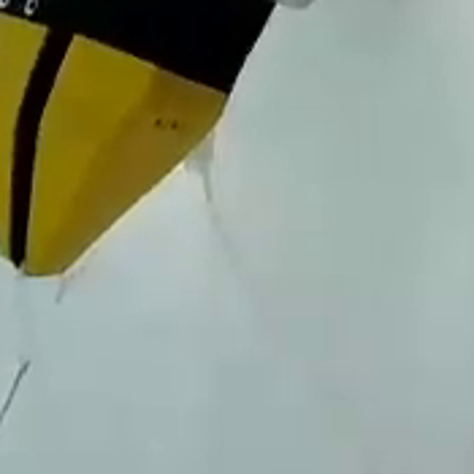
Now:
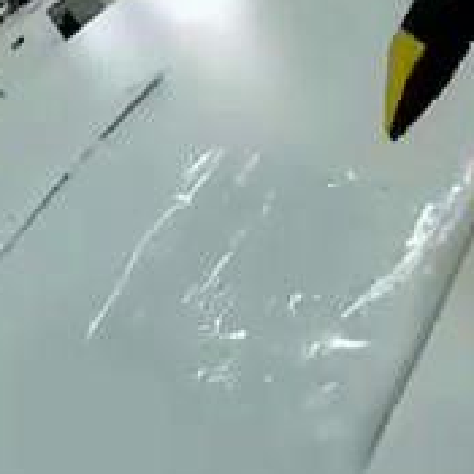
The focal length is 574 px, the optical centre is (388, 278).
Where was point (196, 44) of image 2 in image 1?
hidden
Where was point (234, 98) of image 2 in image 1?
[169, 247]
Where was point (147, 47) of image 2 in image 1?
hidden
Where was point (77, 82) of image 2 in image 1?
hidden
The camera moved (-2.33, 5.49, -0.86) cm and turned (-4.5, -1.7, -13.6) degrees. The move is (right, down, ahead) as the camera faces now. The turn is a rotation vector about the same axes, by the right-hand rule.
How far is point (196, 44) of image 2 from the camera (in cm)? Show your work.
Same point in image 1: hidden, so can't triangulate
Depth by eye ≈ 64.4 cm
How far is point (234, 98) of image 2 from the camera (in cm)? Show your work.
Same point in image 1: (169, 247)
Lens distortion: too large to triangulate
Depth by eye ≈ 48.5 cm
